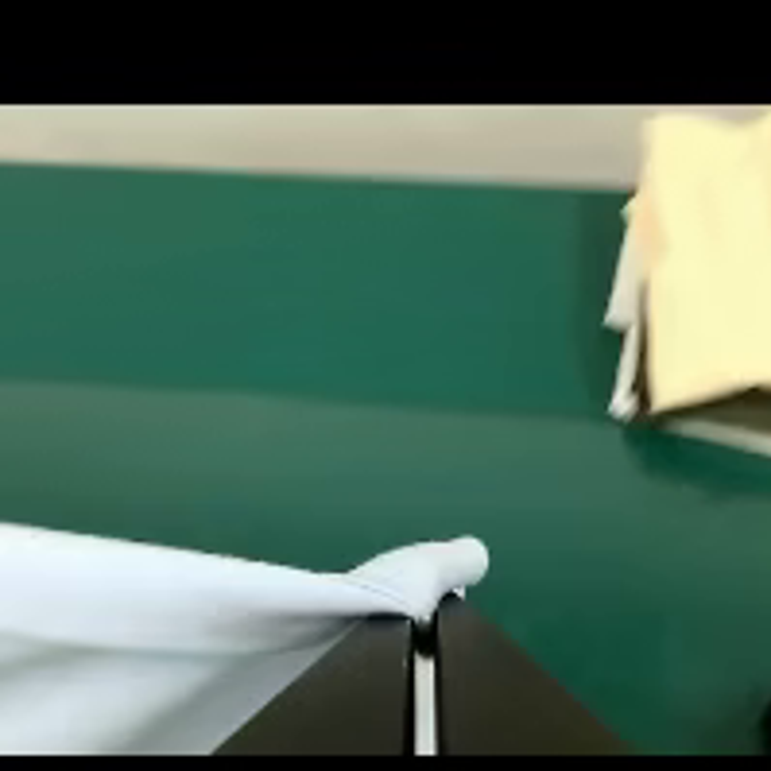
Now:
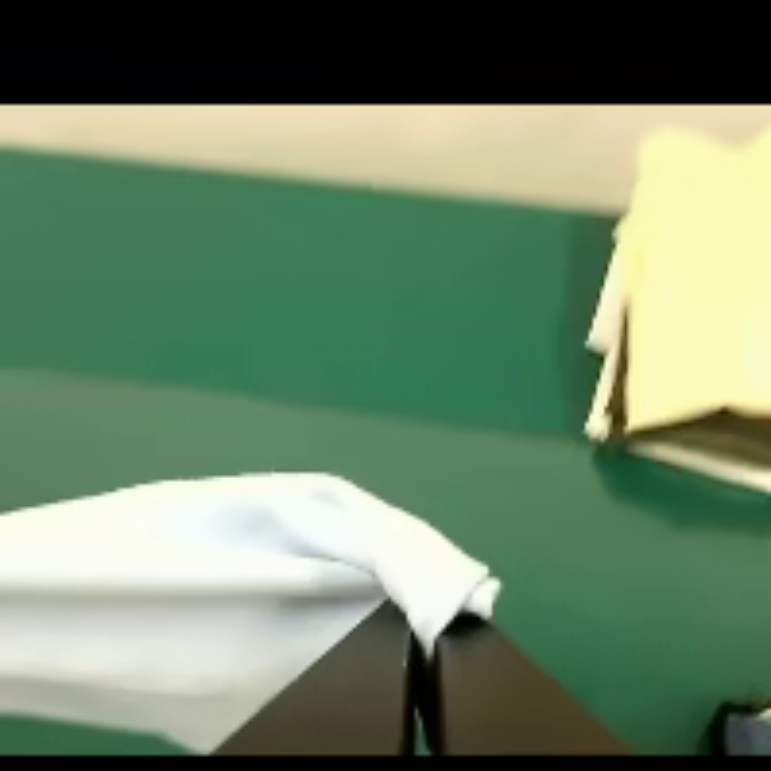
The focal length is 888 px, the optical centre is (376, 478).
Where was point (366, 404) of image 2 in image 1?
[376, 398]
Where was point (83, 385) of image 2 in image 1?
[85, 401]
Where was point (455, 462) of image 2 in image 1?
[473, 454]
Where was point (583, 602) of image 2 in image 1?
[617, 597]
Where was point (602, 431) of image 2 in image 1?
[628, 411]
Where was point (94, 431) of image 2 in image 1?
[99, 450]
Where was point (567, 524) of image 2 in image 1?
[596, 513]
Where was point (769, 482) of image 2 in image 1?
out of view
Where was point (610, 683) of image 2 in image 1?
[650, 684]
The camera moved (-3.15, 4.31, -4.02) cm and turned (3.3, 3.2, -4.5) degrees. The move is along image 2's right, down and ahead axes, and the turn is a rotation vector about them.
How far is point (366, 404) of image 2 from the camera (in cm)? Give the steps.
Same point in image 1: (376, 398)
Lens distortion: small
Without the rotation = (376, 398) rotated by (-3.3, -3.2, 4.5) degrees = (331, 448)
Shift in y = 448 - 404 = 44 px
Pixels from centre = 448 - 478 = -30 px
Depth = (focal length * move down - pixels from centre * move ahead) / shift = (888 * 4.31 - (-30) * (-4.02)) / 44 = (3827.28 - 120.6) / 44 = 3706.68 / 44 = 84.2 cm
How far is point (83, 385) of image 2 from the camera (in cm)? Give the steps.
Same point in image 1: (85, 401)
Lens distortion: small
Without the rotation = (85, 401) rotated by (-3.3, -3.2, 4.5) degrees = (35, 426)
Shift in x = 35 - 83 = -48 px
Pixels from centre = 35 - 376 = -341 px
Depth = (focal length * move right - pixels from centre * move ahead) / shift = (888 * (-3.15) - (-341) * (-4.02)) / (-48) = (-2797.2 - 1370.82) / (-48) = -4168.02 / (-48) = 86.8 cm
